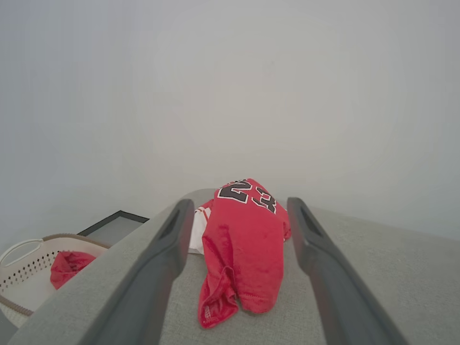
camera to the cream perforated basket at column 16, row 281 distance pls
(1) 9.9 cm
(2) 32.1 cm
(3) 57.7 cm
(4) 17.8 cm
(3) 57.7 cm
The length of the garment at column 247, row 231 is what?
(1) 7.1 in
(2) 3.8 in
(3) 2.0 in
(1) 7.1 in
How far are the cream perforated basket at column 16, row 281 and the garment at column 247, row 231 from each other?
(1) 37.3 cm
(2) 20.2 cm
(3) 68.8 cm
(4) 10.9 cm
(3) 68.8 cm
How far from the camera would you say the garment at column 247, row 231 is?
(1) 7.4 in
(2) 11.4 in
(2) 11.4 in
